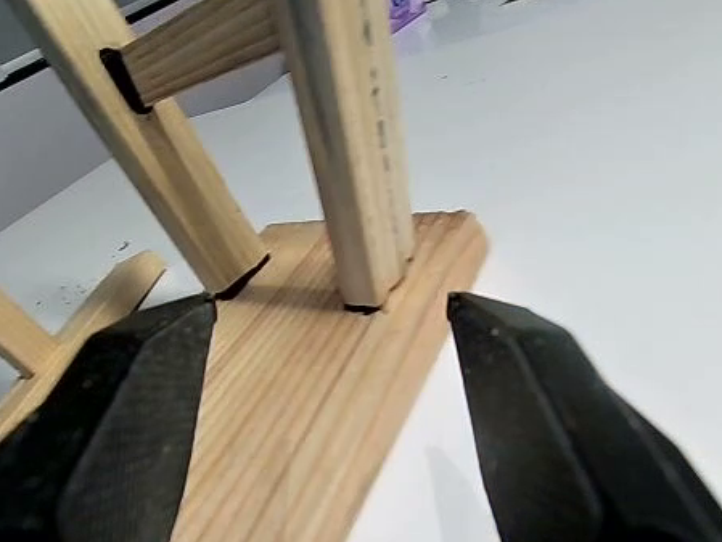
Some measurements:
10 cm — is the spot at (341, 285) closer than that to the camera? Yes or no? no
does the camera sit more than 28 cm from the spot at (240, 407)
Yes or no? no
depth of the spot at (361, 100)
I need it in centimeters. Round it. 15 cm
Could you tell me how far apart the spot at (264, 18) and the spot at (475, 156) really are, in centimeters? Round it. 18 cm
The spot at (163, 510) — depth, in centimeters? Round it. 7 cm
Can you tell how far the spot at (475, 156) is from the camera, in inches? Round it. 12 in
